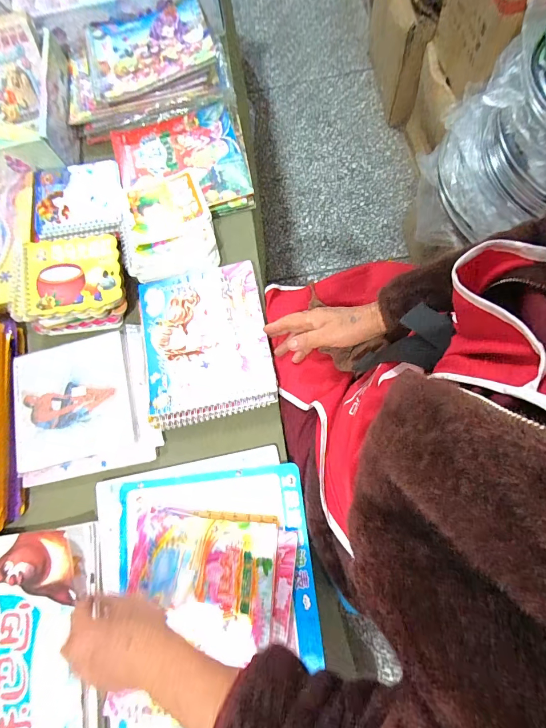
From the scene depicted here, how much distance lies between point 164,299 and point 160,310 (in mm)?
18

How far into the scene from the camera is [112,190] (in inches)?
23.53

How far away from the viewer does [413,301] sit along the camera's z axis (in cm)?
40.5

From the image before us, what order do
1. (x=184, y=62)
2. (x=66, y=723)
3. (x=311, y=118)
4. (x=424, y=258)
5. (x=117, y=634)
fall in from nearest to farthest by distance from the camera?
1. (x=117, y=634)
2. (x=66, y=723)
3. (x=184, y=62)
4. (x=424, y=258)
5. (x=311, y=118)

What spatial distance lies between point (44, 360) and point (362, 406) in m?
0.475

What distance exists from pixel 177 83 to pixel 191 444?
618 millimetres

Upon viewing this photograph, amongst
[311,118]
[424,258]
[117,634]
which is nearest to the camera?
[117,634]

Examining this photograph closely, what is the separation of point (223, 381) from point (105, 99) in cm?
54.4

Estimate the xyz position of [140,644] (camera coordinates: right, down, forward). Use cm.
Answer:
(-11.7, 24.9, 30.8)

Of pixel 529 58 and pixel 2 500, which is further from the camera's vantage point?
pixel 529 58

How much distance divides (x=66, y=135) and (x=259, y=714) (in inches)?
33.26

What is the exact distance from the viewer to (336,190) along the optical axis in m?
1.206

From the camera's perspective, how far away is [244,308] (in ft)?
1.737

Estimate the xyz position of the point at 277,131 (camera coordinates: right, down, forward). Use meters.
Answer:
(0.016, -0.858, 1.281)

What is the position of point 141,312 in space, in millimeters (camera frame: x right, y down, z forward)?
(-208, -81, 551)

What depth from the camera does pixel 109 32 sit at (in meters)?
0.626

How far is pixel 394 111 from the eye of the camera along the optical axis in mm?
1231

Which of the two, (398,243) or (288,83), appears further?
(288,83)

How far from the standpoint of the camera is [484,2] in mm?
717

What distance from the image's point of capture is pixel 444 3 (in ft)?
2.797

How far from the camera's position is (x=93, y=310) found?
1.709 feet

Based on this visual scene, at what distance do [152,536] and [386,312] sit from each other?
40.6 centimetres

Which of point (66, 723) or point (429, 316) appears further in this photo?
point (66, 723)
